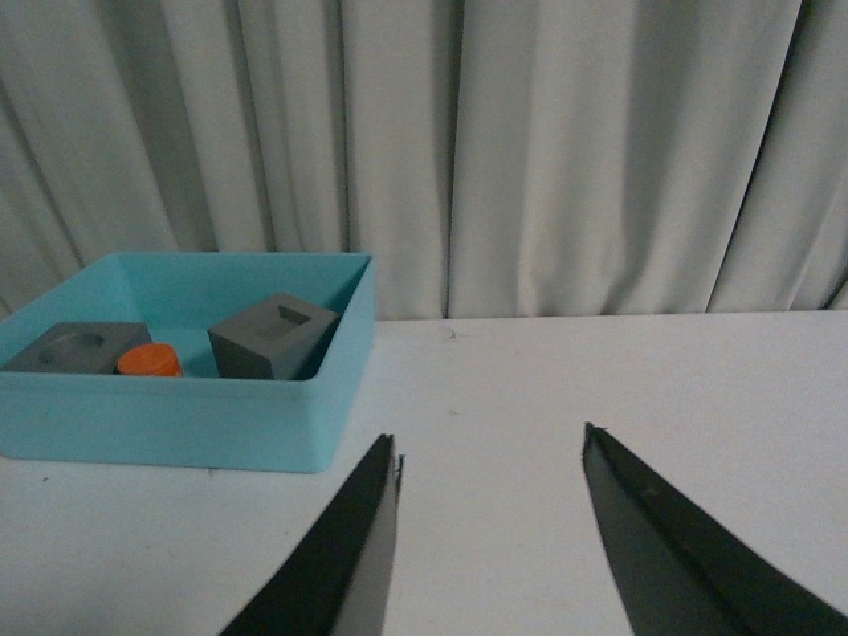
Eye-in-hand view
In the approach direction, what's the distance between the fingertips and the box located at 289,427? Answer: 24.0 cm
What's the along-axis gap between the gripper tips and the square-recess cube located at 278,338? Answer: 32.9 cm
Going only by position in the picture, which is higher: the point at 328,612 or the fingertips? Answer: the fingertips
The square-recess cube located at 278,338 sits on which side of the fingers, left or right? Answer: left
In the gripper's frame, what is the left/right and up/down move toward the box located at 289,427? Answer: left: 11.5 cm, then down: 20.6 cm
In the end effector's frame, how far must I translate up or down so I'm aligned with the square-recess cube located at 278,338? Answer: down: 18.0 cm
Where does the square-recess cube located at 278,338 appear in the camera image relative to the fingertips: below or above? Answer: above
